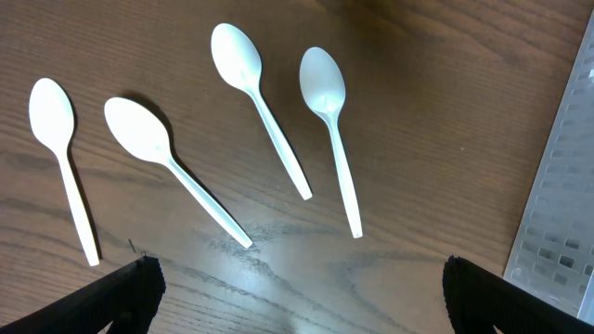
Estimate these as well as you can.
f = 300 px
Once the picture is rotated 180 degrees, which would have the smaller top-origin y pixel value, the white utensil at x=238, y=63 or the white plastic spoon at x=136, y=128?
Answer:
the white plastic spoon
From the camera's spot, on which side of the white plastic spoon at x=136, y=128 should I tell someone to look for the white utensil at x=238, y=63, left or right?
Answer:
right
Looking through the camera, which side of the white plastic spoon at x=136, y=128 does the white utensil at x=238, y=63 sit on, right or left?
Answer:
right
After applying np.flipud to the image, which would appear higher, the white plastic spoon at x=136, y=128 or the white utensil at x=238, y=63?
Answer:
the white plastic spoon
